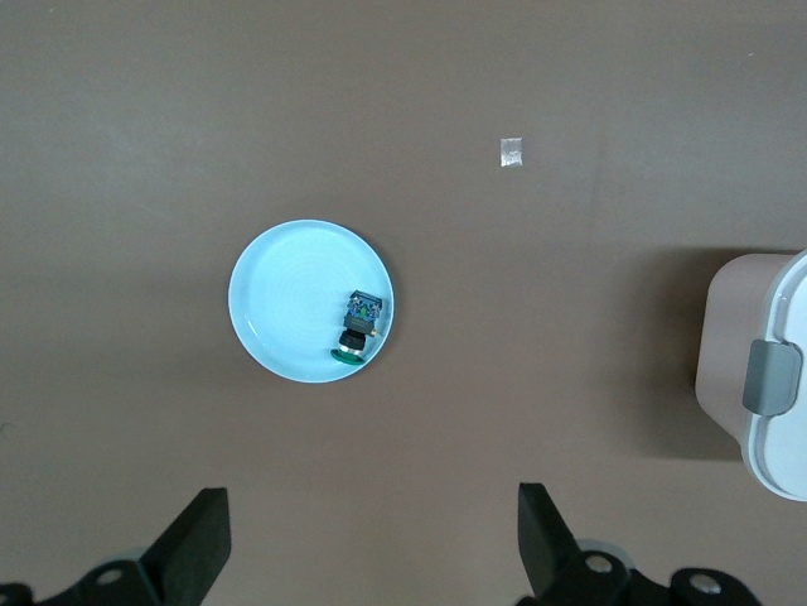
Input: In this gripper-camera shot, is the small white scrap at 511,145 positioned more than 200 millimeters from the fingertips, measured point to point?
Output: Yes.
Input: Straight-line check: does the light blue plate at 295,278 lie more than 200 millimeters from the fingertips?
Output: Yes.
